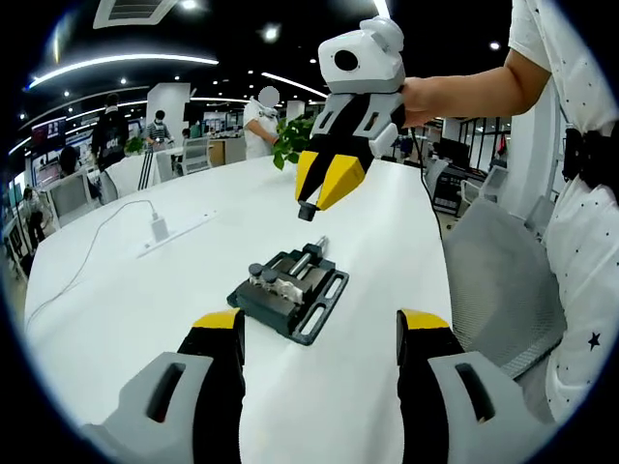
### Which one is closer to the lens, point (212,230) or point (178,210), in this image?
Point (212,230).

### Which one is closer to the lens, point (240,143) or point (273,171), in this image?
Point (273,171).

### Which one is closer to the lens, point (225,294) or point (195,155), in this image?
Point (225,294).

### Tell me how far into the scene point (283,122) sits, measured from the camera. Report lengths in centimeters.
77.3 centimeters.

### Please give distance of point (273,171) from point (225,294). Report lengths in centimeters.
87.7 centimeters.

